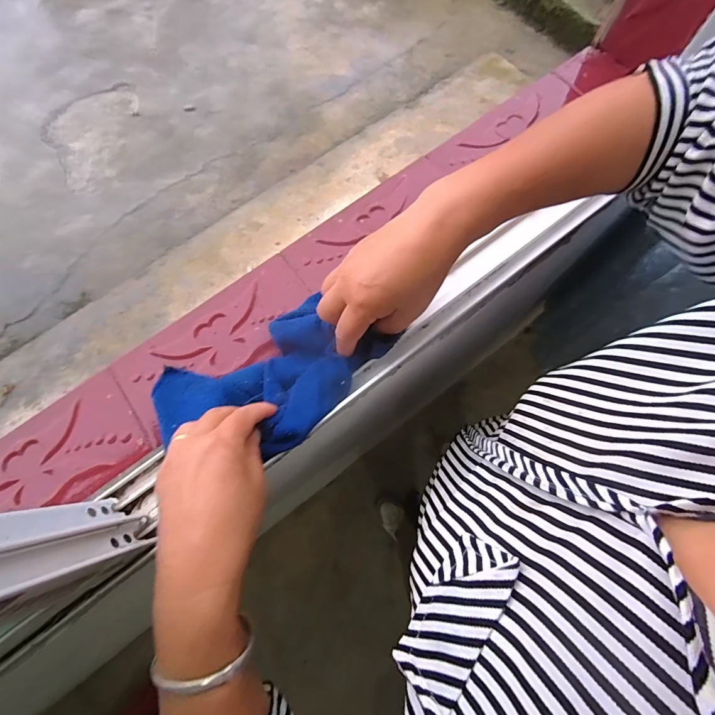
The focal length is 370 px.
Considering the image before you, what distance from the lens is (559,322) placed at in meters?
0.721

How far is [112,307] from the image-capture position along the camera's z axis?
4.781 ft

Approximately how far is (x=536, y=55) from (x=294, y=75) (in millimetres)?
1199

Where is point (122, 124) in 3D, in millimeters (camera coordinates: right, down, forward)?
(-1137, -1128, 1781)

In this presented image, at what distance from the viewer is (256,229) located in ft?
5.105

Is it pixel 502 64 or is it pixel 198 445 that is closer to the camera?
pixel 198 445

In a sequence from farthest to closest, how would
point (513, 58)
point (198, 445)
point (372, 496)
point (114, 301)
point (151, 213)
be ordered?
point (513, 58) > point (151, 213) > point (114, 301) > point (372, 496) > point (198, 445)

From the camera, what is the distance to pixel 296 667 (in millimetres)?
1233

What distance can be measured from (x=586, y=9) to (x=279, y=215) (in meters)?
1.717

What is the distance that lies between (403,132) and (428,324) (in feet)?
5.529

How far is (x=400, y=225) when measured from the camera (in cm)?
26.6

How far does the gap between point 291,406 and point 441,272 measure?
15.9 cm

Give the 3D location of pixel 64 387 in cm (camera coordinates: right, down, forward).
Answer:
(-108.7, 11.1, 136.8)

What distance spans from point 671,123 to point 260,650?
1567mm

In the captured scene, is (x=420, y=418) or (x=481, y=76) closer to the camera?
(x=420, y=418)

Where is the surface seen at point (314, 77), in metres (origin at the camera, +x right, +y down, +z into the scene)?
(-0.214, -1.392, 1.834)

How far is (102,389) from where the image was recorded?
1.158ft

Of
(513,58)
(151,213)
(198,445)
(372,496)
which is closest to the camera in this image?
(198,445)

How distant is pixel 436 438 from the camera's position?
1.289 m

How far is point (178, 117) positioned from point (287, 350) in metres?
1.960

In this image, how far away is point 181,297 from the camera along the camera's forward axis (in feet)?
4.940

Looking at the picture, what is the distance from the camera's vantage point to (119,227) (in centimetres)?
163.7

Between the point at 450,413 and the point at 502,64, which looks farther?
the point at 502,64
